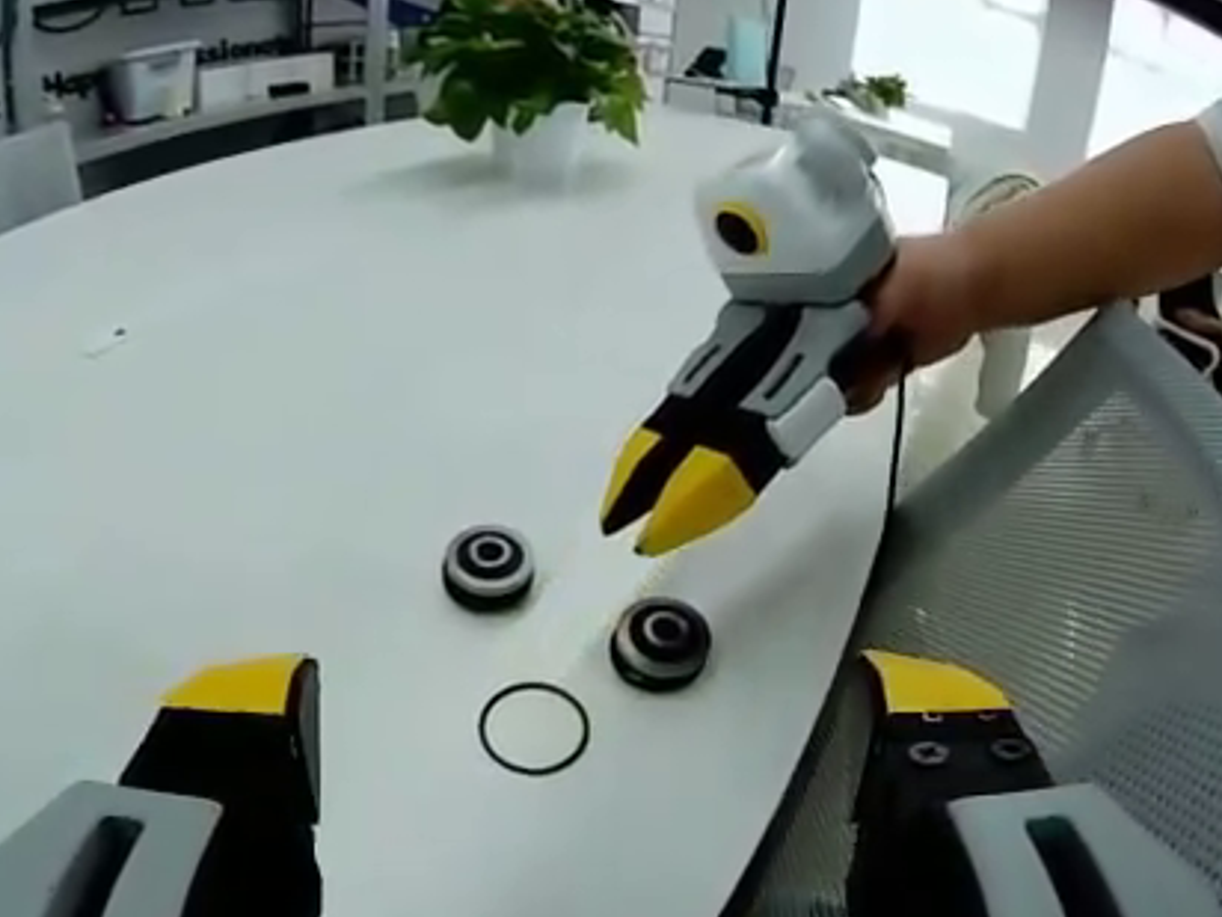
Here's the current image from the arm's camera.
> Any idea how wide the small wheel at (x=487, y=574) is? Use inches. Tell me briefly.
The true width of the small wheel at (x=487, y=574) is 1.7 inches.
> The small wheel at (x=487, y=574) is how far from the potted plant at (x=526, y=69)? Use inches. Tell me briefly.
From the potted plant at (x=526, y=69) to the small wheel at (x=487, y=574) it is 29.0 inches.
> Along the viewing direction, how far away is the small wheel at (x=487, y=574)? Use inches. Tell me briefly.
In camera coordinates, the small wheel at (x=487, y=574) has a depth of 10.6 inches.
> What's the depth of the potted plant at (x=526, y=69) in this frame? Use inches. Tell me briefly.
The distance between the lens and the potted plant at (x=526, y=69) is 31.3 inches.
